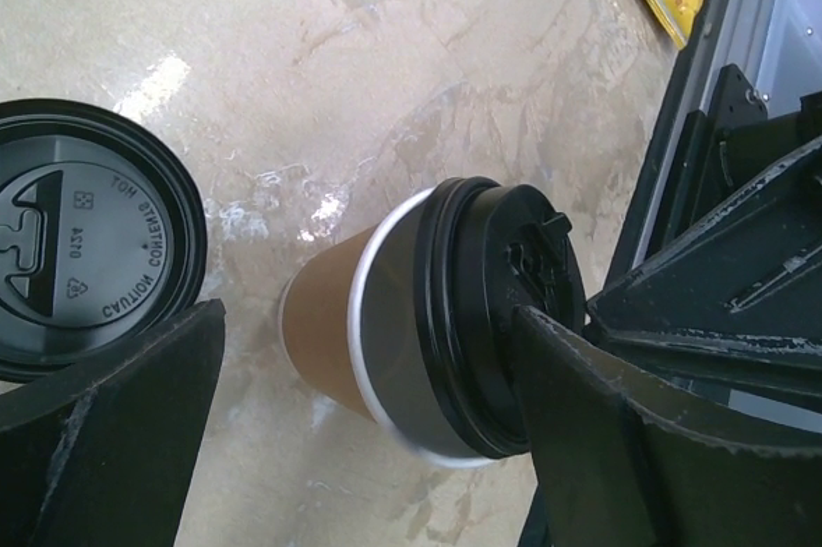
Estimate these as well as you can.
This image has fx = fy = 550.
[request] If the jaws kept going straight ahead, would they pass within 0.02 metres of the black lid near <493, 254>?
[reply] no
